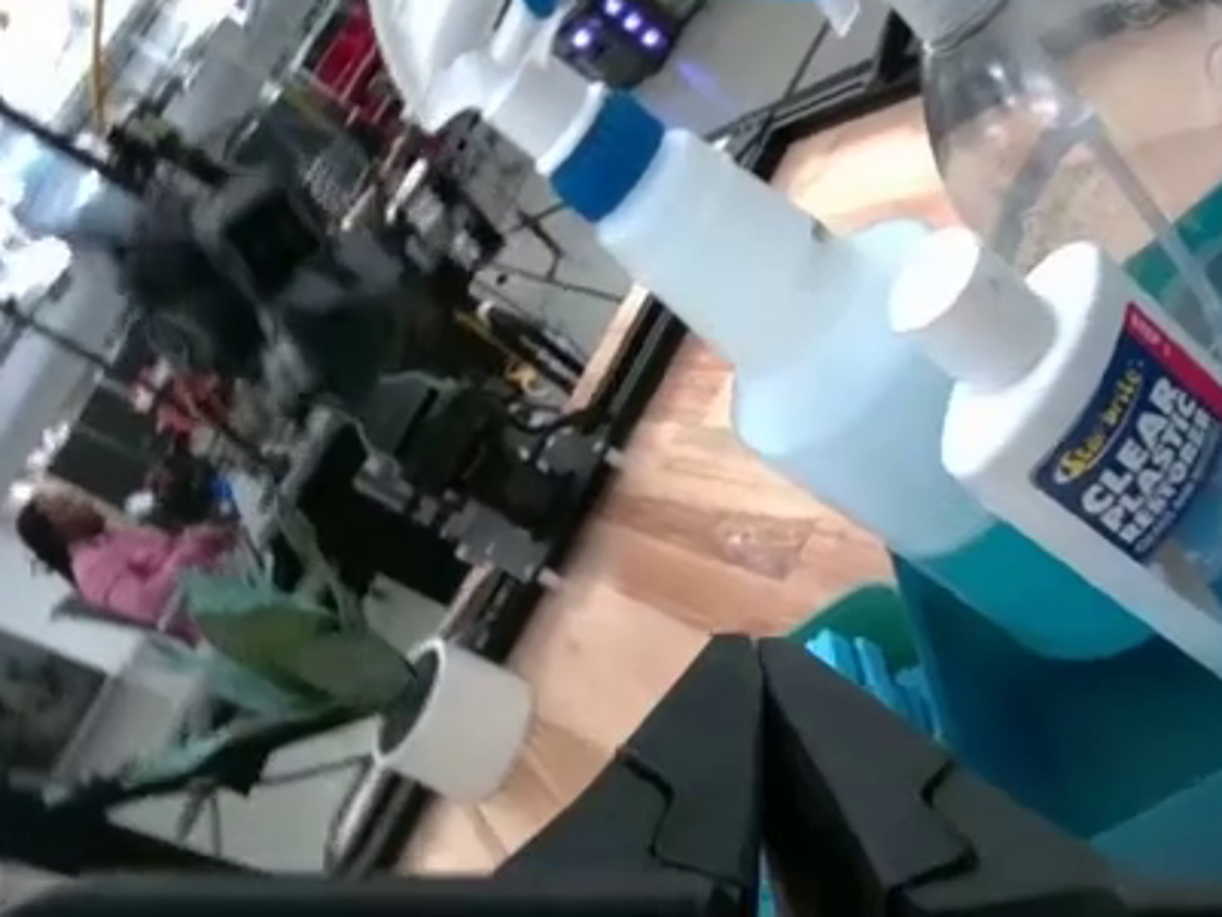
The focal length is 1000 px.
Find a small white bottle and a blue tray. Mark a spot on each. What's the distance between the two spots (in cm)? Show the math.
Small white bottle: pixel (1113, 446), depth ≈ 23.1 cm
Blue tray: pixel (1208, 787), depth ≈ 23.5 cm
Gap in the image plane ≈ 8.5 cm
Depth gap = 23.5 − 23.1 = 0.4 cm
Total distance = √(gap in the image plane² + depth gap²) = √(8.5² + 0.4²) = 8.5 cm
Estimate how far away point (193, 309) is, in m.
0.533
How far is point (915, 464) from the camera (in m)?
0.281
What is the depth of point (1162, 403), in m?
0.234
